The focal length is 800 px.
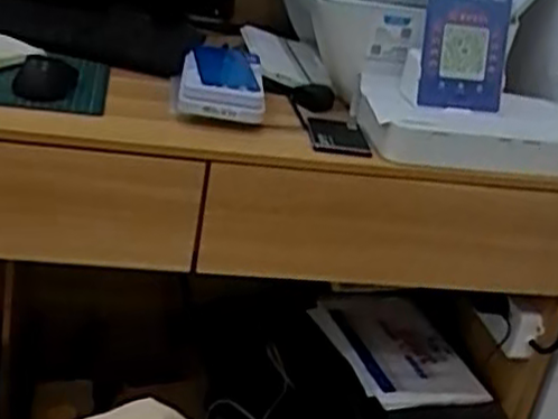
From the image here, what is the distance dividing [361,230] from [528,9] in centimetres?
40.7

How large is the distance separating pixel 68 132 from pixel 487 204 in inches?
18.97

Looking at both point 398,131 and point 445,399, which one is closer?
point 398,131

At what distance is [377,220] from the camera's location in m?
0.939

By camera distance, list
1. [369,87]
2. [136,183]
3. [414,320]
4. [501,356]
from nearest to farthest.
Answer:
[136,183] < [369,87] < [501,356] < [414,320]

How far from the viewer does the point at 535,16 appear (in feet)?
3.572

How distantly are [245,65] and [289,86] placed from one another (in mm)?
66

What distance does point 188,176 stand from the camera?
0.882 m

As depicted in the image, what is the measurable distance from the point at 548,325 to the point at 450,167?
0.902 feet

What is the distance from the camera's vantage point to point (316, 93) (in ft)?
3.467

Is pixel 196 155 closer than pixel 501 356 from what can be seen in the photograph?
Yes

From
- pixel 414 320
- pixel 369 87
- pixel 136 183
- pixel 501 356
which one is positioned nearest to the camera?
pixel 136 183

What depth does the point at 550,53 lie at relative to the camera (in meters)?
1.145

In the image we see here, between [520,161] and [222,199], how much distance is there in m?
0.342

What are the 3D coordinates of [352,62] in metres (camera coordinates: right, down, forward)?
(0.088, -0.177, 0.961)

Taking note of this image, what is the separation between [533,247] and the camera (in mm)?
974

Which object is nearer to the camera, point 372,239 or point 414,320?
point 372,239

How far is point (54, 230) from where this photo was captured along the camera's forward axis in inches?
34.60

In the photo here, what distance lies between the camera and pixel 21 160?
84.5 cm

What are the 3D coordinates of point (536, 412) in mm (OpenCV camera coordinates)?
(346, 274, 1107)

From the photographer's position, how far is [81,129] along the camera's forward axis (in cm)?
86.6

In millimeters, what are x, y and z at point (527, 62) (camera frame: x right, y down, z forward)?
(354, -210, 1151)

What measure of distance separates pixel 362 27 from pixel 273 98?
5.76 inches
